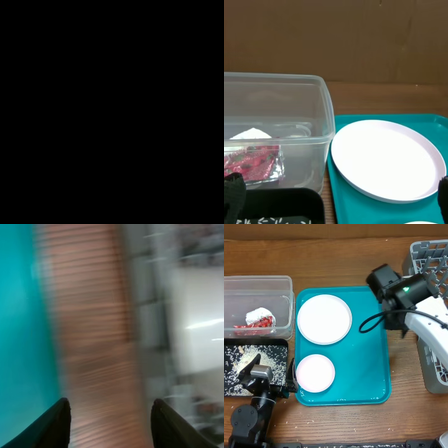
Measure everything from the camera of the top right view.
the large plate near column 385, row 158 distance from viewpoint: 345 mm
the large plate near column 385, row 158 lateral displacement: 73 mm to the right
